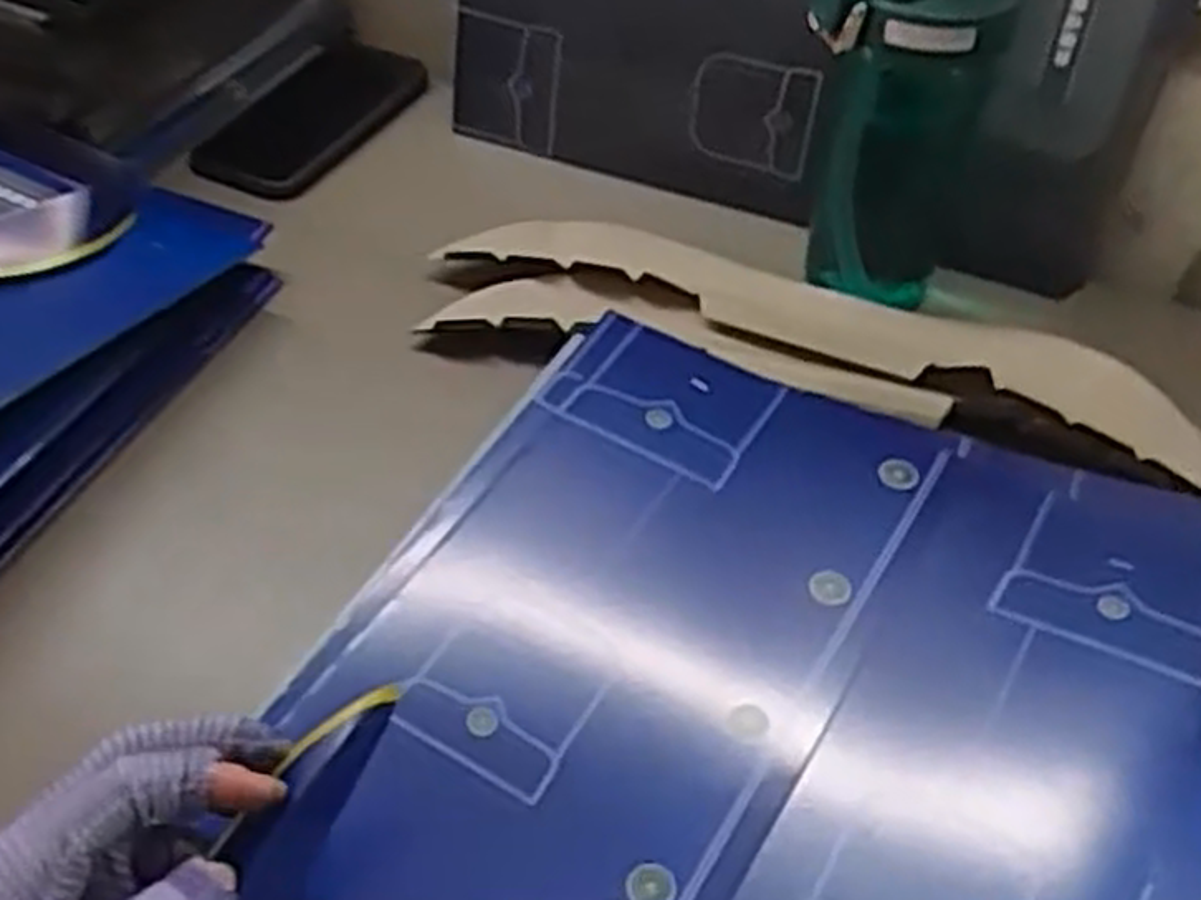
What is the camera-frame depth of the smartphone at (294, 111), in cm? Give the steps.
Edge pixels: (228, 185), (401, 55)
Real size parallel to the image plane ~ 13.8 cm
Size in the image = sqrt((401 - 228)**2 + (185 - 55)**2) = 216 px
Focal length ~ 1280 px
Distance = focal length * real size / size in the image = 1280 * 13.8 / 216 = 81.8 cm
